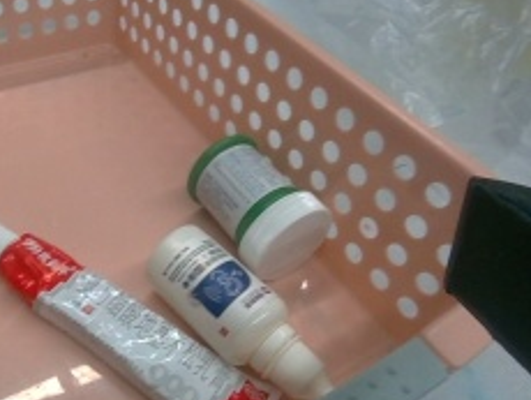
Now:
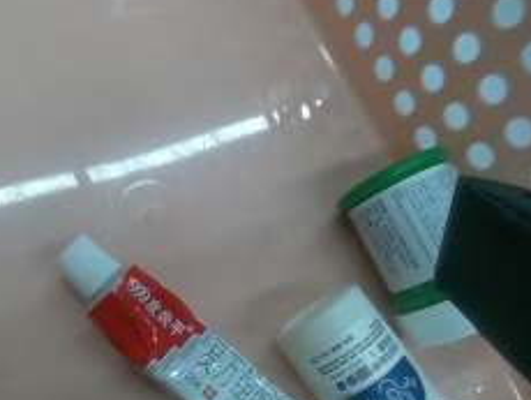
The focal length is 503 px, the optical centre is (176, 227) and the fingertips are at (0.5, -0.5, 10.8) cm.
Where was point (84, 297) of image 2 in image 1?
out of view
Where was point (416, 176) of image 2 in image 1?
[227, 151]
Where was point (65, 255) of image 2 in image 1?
out of view
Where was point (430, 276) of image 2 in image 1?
[246, 209]
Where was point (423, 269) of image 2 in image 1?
[241, 206]
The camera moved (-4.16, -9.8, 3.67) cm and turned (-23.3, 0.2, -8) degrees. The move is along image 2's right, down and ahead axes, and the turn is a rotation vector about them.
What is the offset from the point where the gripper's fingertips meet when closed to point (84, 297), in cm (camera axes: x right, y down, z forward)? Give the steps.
In image 1: out of view, so can't triangulate
Estimated depth ~ 15.2 cm
Right of the camera = (x - centre x) * depth / focal length = (84 - 176) * 15.2 / 503 = -2.8 cm
Down from the camera = (y - centre y) * depth / focal length = (297 - 227) * 15.2 / 503 = 2.1 cm
Offset = (right, down, depth) - fingertips = (-2.8, 2.1, 15.2) - (0.5, -0.5, 10.8) = (-3.3, 2.6, 4.4) cm
If I closed now, would that point be between the fingertips? no
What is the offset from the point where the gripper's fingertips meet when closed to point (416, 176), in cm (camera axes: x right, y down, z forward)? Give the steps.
In image 1: (227, 151)
Lens distortion: small
With the camera's turn undone = (227, 151) rotated by (23.3, -0.2, 8) degrees = (261, -75)
Disparity in y = -75 - 176 = -251 px
Pixels from centre = -75 - 227 = -302 px
Depth = (focal length * move down - pixels from centre * move ahead) / disparity = (503 * (-9.8) - (-302) * 3.67) / (-251) = (-4929.4 - (-1108.34)) / (-251) = -3821.06 / (-251) = 15.2 cm
Right of the camera = (x - centre x) * depth / focal length = (416 - 176) * 15.2 / 503 = 7.3 cm
Down from the camera = (y - centre y) * depth / focal length = (176 - 227) * 15.2 / 503 = -1.5 cm
Offset = (right, down, depth) - fingertips = (7.3, -1.5, 15.2) - (0.5, -0.5, 10.8) = (6.8, -1.0, 4.4) cm
If I closed now, would that point be between the fingertips? no
